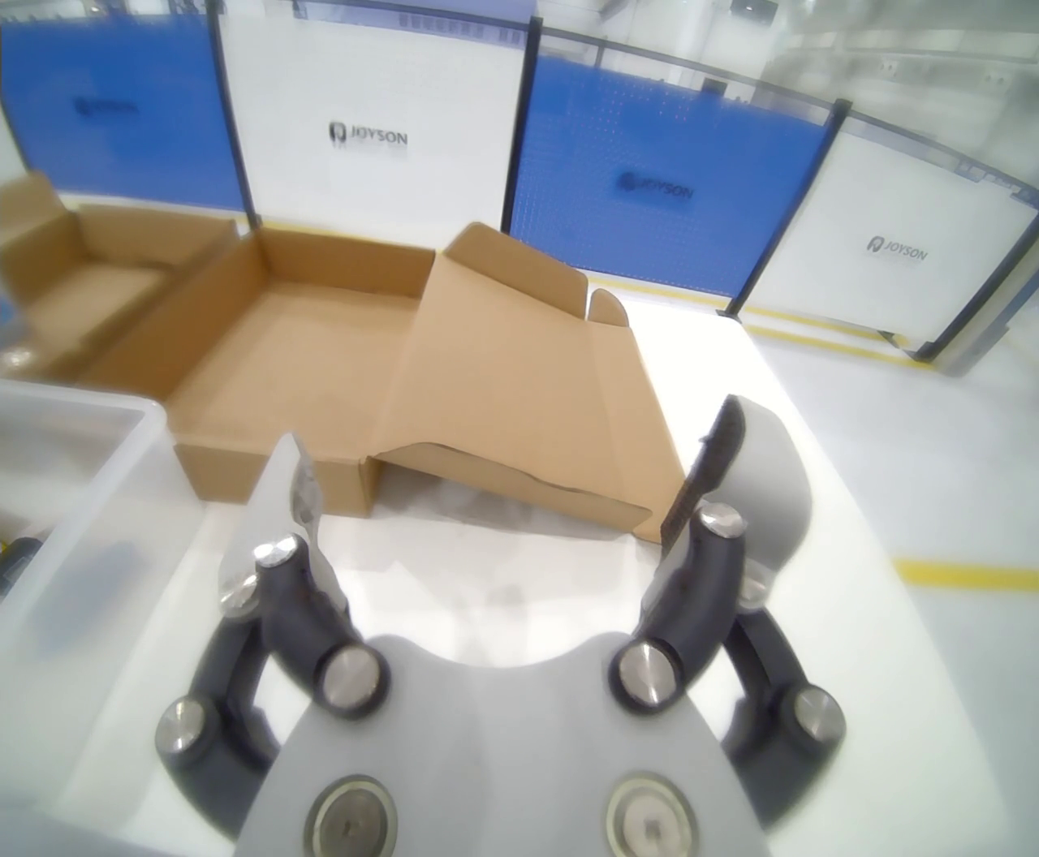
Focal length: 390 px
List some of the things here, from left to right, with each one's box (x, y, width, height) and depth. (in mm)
1. open brown cardboard box: [80, 224, 603, 316]; 350 mm
2. white barrier panel: [222, 14, 302, 234]; 1939 mm
3. blue barrier panel: [511, 57, 313, 240]; 1991 mm
4. white barrier panel: [750, 119, 287, 227]; 2156 mm

